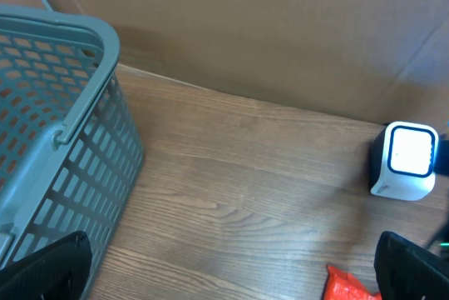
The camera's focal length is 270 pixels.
Operator: Tell me the sideways distance I'd have to cover to line up with the teal basket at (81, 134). Answer in m. Use a full sentence.
Robot: The left-right offset of the teal basket with respect to the end effector is 0.17 metres left.
Operator: Tell me how much farther the gripper must advance to line up with the teal basket. Answer in m. Use a full sentence.
Robot: Along where the gripper points, the separation between its tips and the teal basket is 0.22 metres.
